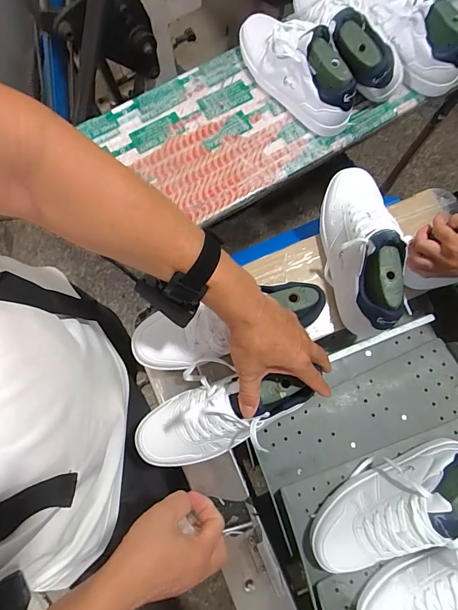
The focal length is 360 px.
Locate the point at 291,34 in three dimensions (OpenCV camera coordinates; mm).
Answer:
(114, -496, 665)

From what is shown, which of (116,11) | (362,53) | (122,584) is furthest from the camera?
(116,11)

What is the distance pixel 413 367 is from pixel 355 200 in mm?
308

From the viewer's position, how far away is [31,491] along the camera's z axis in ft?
0.960

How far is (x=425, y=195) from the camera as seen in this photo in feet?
2.084

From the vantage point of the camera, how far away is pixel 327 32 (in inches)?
25.01

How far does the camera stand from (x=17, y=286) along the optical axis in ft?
1.157

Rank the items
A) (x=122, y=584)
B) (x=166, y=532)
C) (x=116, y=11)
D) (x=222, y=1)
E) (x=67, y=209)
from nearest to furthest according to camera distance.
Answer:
1. (x=67, y=209)
2. (x=122, y=584)
3. (x=166, y=532)
4. (x=116, y=11)
5. (x=222, y=1)

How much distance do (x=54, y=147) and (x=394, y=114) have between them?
73.0 centimetres

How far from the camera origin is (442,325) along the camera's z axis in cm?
67.3

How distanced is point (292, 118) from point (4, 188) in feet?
2.112

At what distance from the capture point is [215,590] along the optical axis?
1.238 m

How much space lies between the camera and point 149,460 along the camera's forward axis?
0.504 meters

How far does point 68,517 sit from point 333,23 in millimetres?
851

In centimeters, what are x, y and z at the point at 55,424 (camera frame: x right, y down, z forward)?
(-15.1, 10.4, 31.6)

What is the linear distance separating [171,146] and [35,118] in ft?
1.731

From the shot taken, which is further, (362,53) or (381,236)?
(362,53)

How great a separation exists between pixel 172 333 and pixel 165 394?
4.54 inches

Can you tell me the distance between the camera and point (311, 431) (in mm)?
610

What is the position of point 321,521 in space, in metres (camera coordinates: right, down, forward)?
(0.140, 0.328, 0.549)

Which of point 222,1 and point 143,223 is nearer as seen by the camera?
point 143,223

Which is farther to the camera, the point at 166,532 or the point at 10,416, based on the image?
the point at 166,532

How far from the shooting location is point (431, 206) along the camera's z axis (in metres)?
0.627
